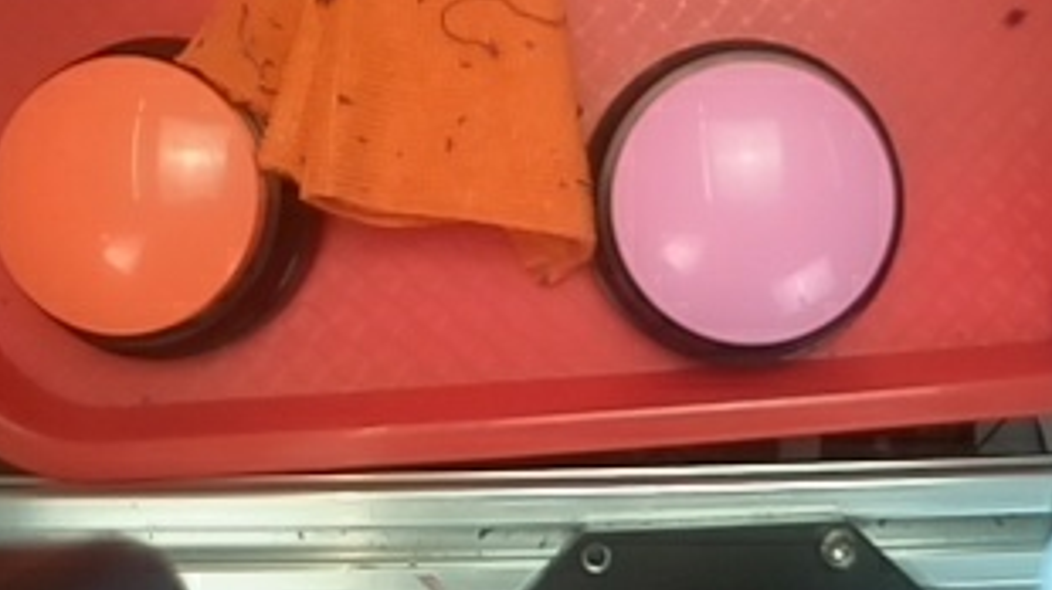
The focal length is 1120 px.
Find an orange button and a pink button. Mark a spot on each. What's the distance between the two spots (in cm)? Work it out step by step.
Orange button: at (130, 198), depth ~ 26.7 cm
Pink button: at (748, 198), depth ~ 26.8 cm
Offset in the image plane ~ 14.9 cm
Depth offset = 26.8 - 26.7 = 0.1 cm
Straight-line distance = sqrt(offset in the image plane**2 + depth offset**2) = sqrt(14.9**2 + 0.1**2) = 14.9 cm
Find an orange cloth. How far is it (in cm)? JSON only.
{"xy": [412, 45], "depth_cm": 27.9}
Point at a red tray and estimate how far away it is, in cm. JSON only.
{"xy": [622, 401], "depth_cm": 28.9}
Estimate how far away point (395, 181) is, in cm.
27.3
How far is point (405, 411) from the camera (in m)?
0.287
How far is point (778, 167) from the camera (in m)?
0.269
